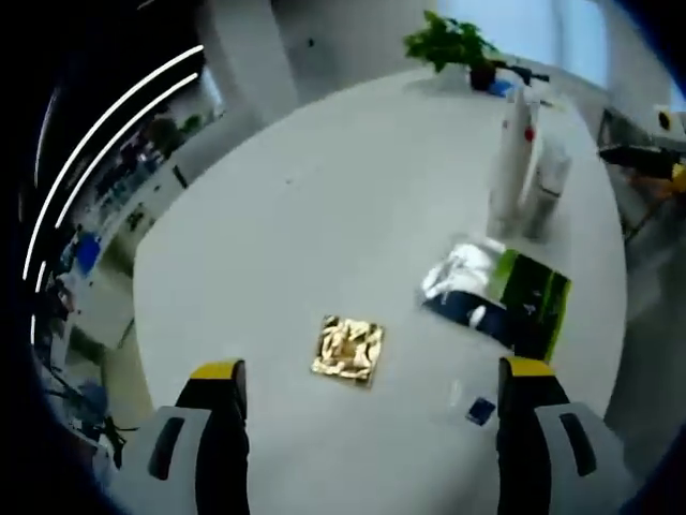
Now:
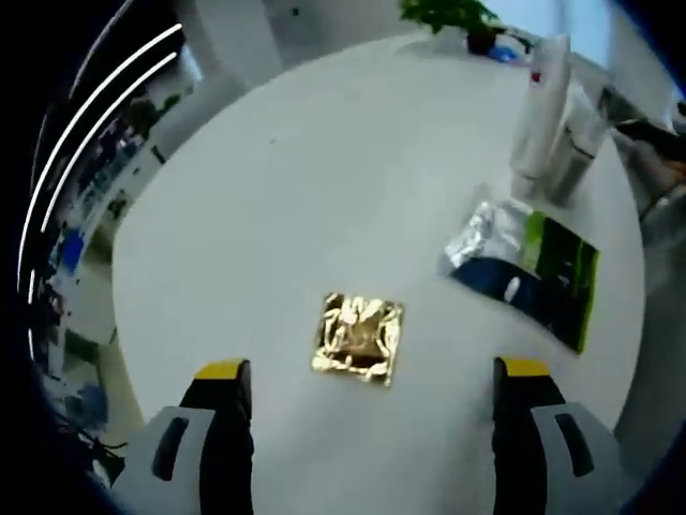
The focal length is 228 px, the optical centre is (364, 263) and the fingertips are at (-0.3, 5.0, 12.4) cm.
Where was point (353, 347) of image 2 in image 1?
[344, 357]
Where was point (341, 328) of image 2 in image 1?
[336, 343]
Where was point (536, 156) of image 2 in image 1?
[505, 199]
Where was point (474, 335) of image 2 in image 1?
[442, 352]
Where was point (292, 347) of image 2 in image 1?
[293, 354]
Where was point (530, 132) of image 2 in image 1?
[499, 177]
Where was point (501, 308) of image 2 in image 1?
[467, 332]
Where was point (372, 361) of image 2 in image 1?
[358, 368]
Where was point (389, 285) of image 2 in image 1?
[374, 311]
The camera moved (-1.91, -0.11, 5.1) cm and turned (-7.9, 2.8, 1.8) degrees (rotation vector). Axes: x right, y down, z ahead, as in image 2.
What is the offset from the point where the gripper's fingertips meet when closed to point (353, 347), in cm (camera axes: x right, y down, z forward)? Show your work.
Match in image 1: (344, 357)
Lens distortion: too large to triangulate
Estimated depth ≈ 16.1 cm
Right of the camera ≈ -0.9 cm
Down from the camera ≈ 6.2 cm
Offset = (right, down, depth) - fingertips = (-0.9, 6.2, 16.1) - (-0.3, 5.0, 12.4) = (-0.6, 1.2, 3.7) cm
If I closed now, would that point be between the fingertips? no
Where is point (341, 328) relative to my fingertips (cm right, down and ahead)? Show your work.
Match in image 1: (336, 343)
Lens distortion: small
With the camera's turn undone = (336, 343) rotated by (7.9, -2.8, -1.8) degrees = (328, 311)
Shift in y = 311 - 328 = -17 px
Pixels from centre = 311 - 263 = 48 px
Depth = (focal length · move down - pixels from centre · move ahead) / shift = (228 · (-0.11) - 48 · 5.1) / (-17) = (-25.08 - 244.8) / (-17) = -269.88 / (-17) = 15.9 cm
Right of the camera ≈ -1.7 cm
Down from the camera ≈ 4.7 cm
Offset = (right, down, depth) - fingertips = (-1.7, 4.7, 15.9) - (-0.3, 5.0, 12.4) = (-1.4, -0.3, 3.5) cm
If I closed now, would that point be between the fingertips? no
